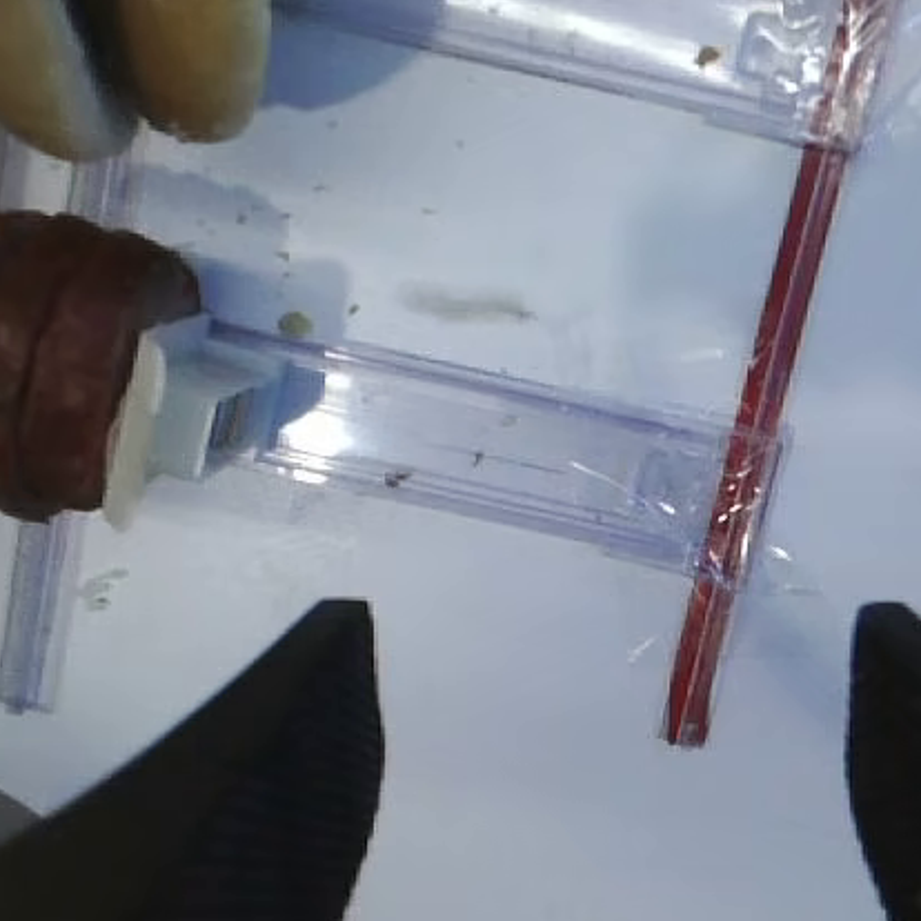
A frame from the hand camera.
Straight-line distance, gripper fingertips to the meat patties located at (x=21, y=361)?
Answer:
approximately 14.7 cm
